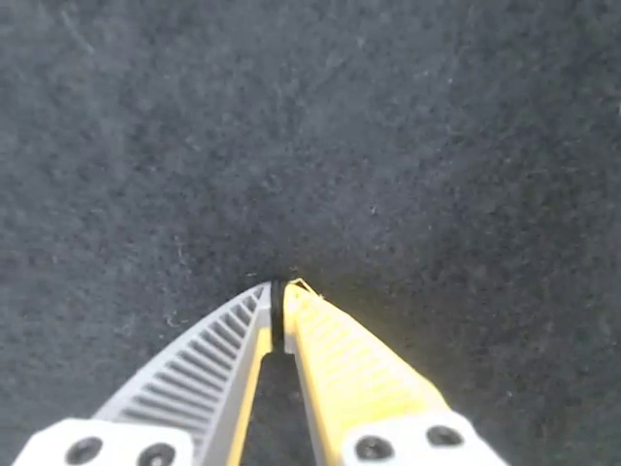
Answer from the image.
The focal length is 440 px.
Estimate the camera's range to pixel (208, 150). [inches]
4

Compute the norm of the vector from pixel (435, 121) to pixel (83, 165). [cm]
8

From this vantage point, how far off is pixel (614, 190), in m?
0.10

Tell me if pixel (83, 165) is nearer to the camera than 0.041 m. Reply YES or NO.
NO

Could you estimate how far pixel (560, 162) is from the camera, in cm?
10

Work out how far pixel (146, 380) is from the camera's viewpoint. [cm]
8

